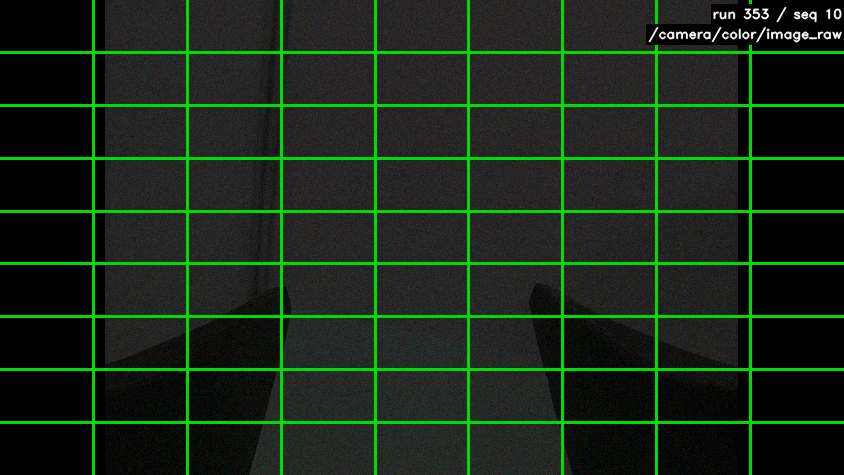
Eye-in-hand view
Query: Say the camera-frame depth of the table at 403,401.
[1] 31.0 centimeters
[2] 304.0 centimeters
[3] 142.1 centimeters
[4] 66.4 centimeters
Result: 4
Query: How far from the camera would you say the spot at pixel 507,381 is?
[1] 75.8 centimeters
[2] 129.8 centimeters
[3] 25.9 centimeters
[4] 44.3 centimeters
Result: 1
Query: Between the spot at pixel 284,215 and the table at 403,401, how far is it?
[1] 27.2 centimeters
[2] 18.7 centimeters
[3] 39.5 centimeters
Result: 3
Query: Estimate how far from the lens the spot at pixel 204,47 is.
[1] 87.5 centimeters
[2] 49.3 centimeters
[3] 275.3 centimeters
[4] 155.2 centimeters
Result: 2
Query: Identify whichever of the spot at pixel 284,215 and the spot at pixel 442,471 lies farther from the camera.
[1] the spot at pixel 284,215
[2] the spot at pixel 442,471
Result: 1
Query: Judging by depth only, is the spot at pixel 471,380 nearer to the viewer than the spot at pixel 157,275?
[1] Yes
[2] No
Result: 2
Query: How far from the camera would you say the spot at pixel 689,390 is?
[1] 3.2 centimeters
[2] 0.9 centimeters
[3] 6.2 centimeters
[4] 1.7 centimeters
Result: 3
